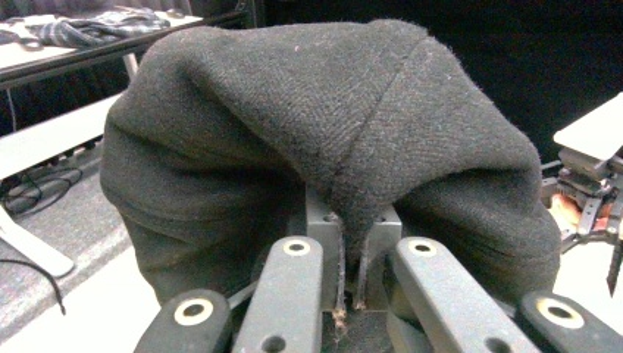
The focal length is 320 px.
> From this vantage point, how far off is point <547, 113>?
(A) 98.3 cm
(B) 63.5 cm
(A) 98.3 cm
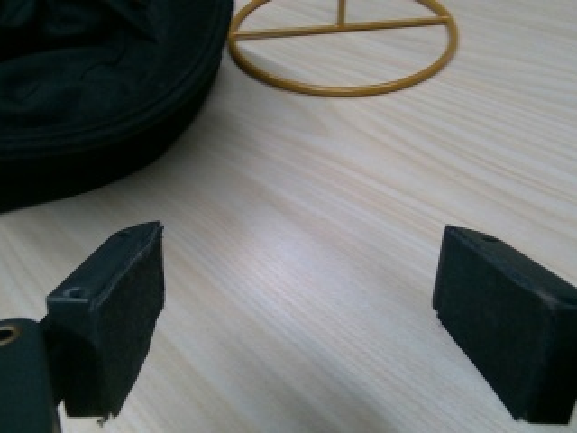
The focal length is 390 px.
> From this vantage point, how far off is point <179, 314>?
(A) 15.3 cm
(B) 23.1 cm
(A) 15.3 cm
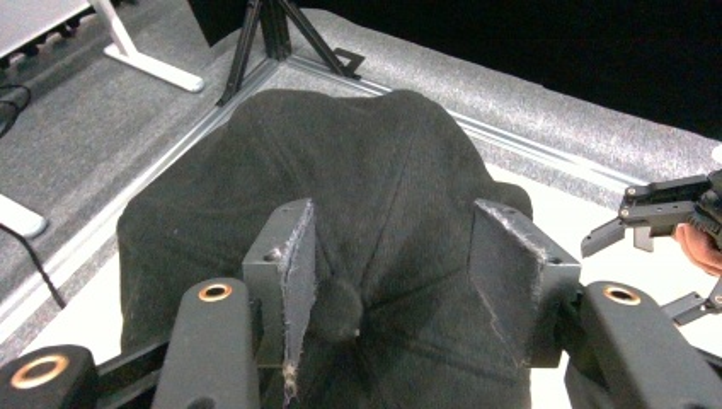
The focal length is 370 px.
> From this vantage point, how far off is point <618, 162>?
(A) 231.0 cm
(B) 116.6 cm
(B) 116.6 cm
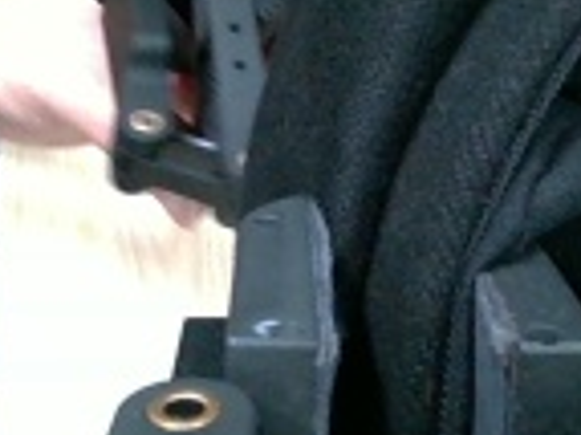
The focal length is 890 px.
> From this vantage point, how far off is point <34, 156>?
(A) 5.0 cm
(B) 36.7 cm
(C) 18.9 cm
(D) 9.7 cm
(B) 36.7 cm
